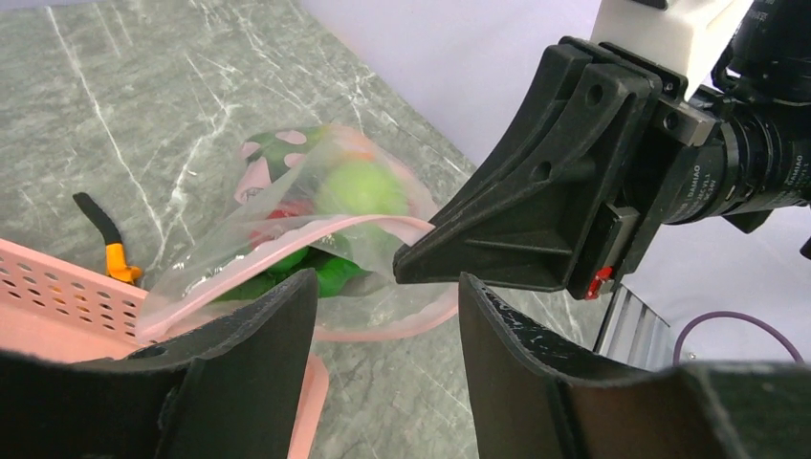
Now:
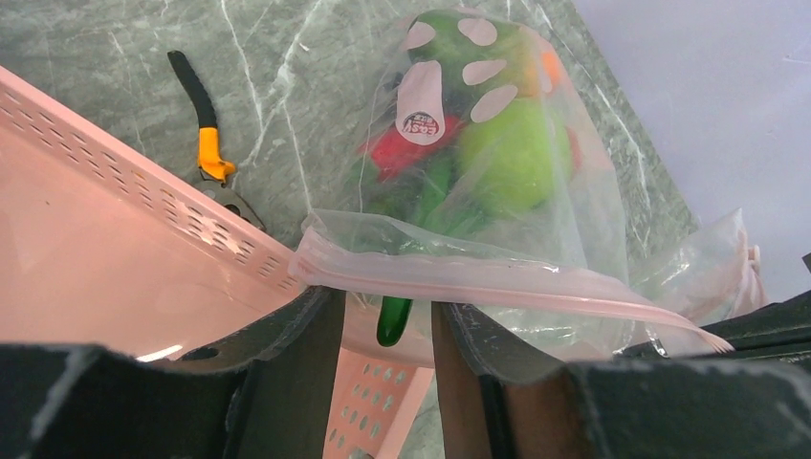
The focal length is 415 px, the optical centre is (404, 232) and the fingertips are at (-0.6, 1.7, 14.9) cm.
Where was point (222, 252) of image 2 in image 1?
[136, 338]
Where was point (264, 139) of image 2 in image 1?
[166, 246]
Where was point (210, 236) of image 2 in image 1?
[122, 321]
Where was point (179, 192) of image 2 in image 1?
[86, 280]
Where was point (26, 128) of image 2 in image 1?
out of view
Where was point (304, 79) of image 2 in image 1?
[195, 196]
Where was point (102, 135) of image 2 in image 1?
[16, 249]
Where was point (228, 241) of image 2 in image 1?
[136, 319]
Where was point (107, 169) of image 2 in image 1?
[22, 283]
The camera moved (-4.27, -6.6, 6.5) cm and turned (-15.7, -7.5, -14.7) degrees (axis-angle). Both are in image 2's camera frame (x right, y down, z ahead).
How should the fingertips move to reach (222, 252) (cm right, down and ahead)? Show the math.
In image 1: (136, 338)
Lens distortion: small
Corrected for the turn = (136, 338) rotated by (15.7, 7.5, 14.7) degrees = (207, 161)
Parallax in y = 161 - 252 = -91 px
Pixels from centre = 161 - 232 = -71 px
Depth = (focal length * move down - pixels from centre * move ahead) / parallax = (415 * (-6.6) - (-71) * 6.5) / (-91) = (-2739 - (-461.5)) / (-91) = -2277.5 / (-91) = 25.0 cm
Right of the camera = (x - centre x) * depth / focal length = (222 - 404) * 25.0 / 415 = -11.0 cm
Down from the camera = (y - centre y) * depth / focal length = (252 - 232) * 25.0 / 415 = 1.2 cm
From the fingertips = (right, down, depth) - fingertips = (-11.0, 1.2, 25.0) - (-0.6, 1.7, 14.9) = (-10.4, -0.5, 10.1) cm
Between the fingers? no
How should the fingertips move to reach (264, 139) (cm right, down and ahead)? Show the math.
In image 1: (166, 246)
Lens distortion: small
Corrected for the turn = (166, 246) rotated by (15.7, 7.5, 14.7) degrees = (243, 80)
Parallax in y = 80 - 139 = -59 px
Pixels from centre = 80 - 232 = -152 px
Depth = (focal length * move down - pixels from centre * move ahead) / parallax = (415 * (-6.6) - (-152) * 6.5) / (-59) = (-2739 - (-988)) / (-59) = -1751 / (-59) = 29.7 cm
Right of the camera = (x - centre x) * depth / focal length = (264 - 404) * 29.7 / 415 = -10.0 cm
Down from the camera = (y - centre y) * depth / focal length = (139 - 232) * 29.7 / 415 = -6.7 cm
From the fingertips = (right, down, depth) - fingertips = (-10.0, -6.7, 29.7) - (-0.6, 1.7, 14.9) = (-9.4, -8.4, 14.8) cm
Between the fingers? no
